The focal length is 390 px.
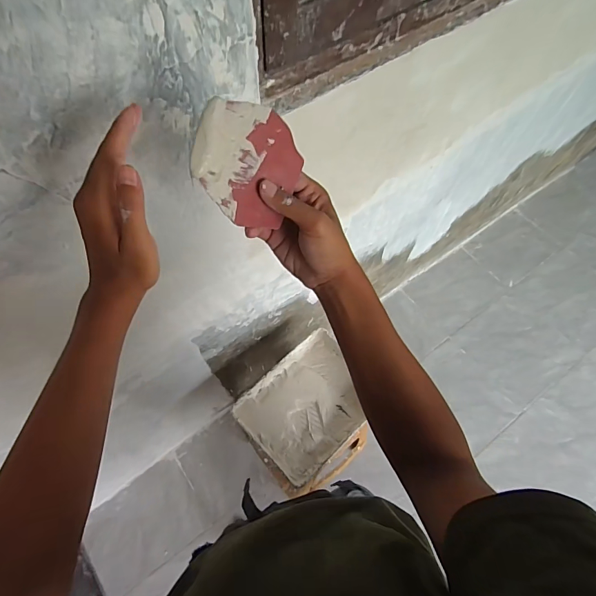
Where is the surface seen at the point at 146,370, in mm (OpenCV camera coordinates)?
(-347, 166, 860)

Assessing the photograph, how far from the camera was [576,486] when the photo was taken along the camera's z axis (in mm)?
1372

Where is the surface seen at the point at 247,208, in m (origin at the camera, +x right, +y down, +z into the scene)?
(-0.045, -0.078, 0.345)

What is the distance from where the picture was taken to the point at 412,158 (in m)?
0.91

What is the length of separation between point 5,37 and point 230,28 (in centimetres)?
21.0

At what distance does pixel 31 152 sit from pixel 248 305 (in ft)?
2.01

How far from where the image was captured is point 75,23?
0.33 metres

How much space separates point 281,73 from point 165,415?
964 millimetres

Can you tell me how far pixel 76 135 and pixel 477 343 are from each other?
154.8cm

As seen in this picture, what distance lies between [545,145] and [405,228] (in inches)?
27.04

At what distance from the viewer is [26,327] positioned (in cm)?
52.5

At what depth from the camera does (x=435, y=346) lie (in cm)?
162.3

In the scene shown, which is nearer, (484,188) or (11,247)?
(11,247)

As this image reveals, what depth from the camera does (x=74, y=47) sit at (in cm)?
34.5

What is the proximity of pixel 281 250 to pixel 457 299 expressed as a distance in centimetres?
157.4

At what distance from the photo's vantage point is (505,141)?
118.0 centimetres

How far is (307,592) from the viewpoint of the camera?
0.941 feet

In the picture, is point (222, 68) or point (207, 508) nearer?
point (222, 68)

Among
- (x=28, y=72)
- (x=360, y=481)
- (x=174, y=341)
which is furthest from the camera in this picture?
(x=360, y=481)

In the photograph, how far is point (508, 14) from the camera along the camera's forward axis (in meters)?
0.70

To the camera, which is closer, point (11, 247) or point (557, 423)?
point (11, 247)

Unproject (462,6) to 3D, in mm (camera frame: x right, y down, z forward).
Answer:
(267, -474, 667)

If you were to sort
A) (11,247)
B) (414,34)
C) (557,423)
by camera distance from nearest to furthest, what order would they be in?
(11,247) → (414,34) → (557,423)
